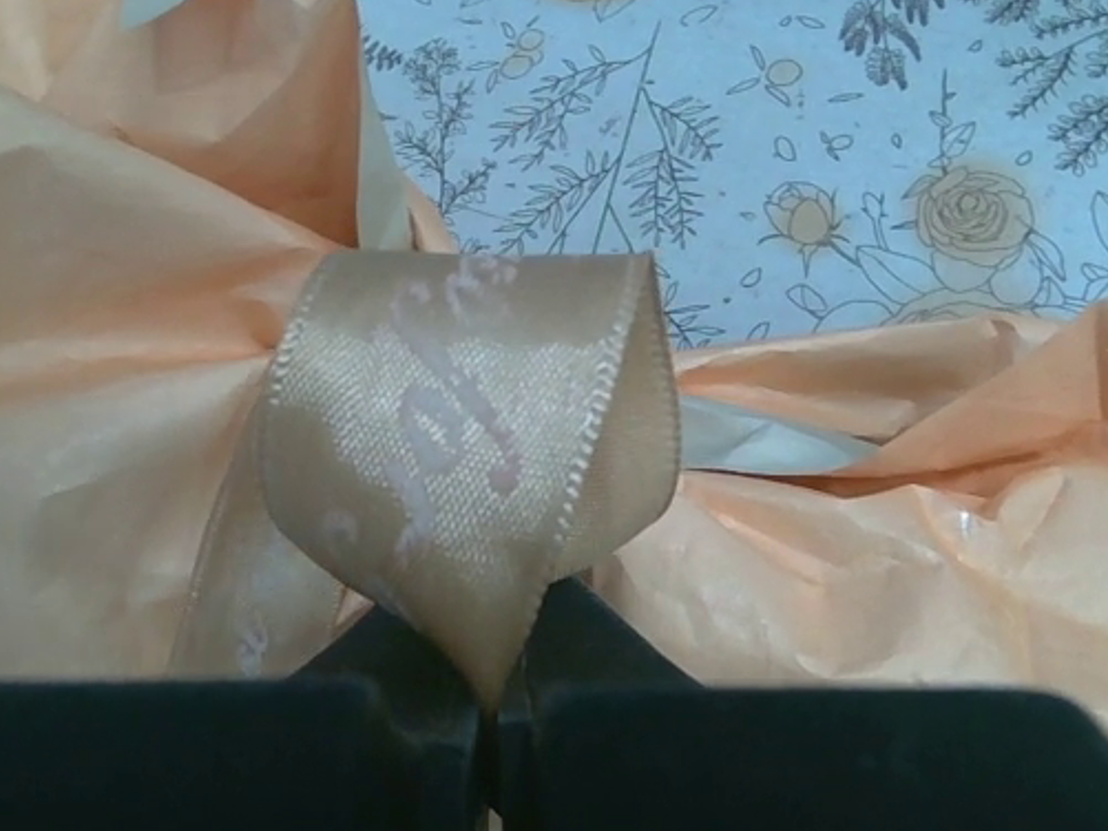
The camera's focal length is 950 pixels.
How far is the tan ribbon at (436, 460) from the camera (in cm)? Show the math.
Physical size ~ 3.3 cm
Endpoints: (418, 627), (458, 258)
Apparent size = sqrt((458 - 418)**2 + (627 - 258)**2) = 371 px
Depth = focal length * physical size / apparent size = 950 * 3.3 / 371 = 8.5 cm
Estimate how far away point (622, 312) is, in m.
0.08
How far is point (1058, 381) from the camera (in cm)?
16.5
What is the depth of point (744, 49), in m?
0.27
